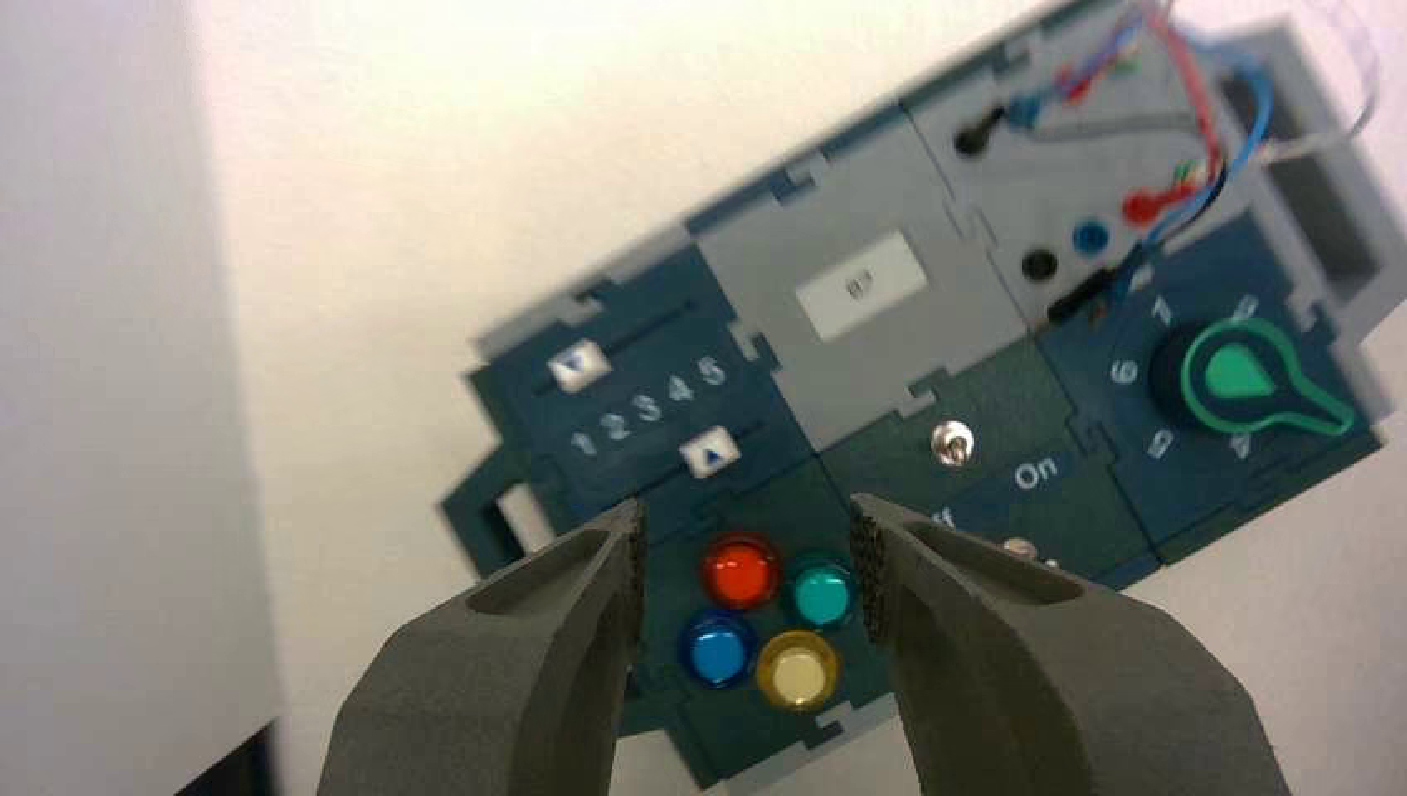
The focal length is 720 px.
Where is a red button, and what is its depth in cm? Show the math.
Position in the image: (740, 571)
Opposite edges: (702, 573), (777, 573)
Size in pixels = 777 - 702 = 75 px
True size ≈ 3.0 cm
Depth = focal length * true size / size in pixels = 720 * 3.0 / 75 = 28.8 cm
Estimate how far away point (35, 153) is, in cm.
28.4
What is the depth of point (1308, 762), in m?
0.37
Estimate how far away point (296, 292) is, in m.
0.39
